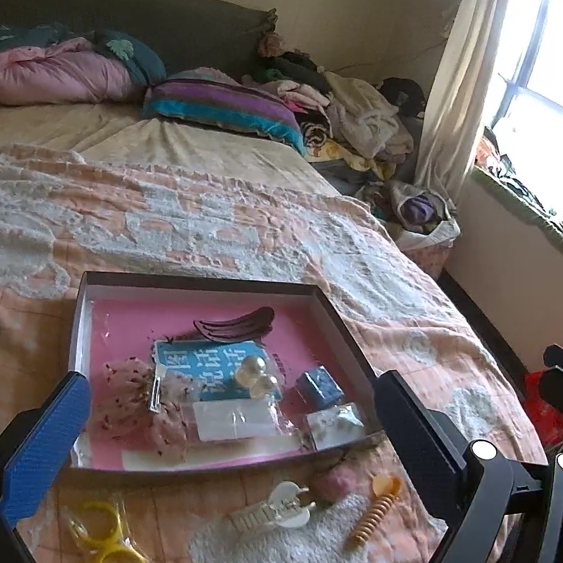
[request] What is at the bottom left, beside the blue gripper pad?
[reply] It is a yellow looped item in clear plastic.
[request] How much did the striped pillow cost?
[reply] Can't tell from the photo.
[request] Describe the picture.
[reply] A gripper reaches over a bed with a patterned cover, where a shallow box of small accessories sits with other little items, and there are pillows, piled clothes and a window behind.
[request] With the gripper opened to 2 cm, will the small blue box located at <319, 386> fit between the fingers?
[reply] No.
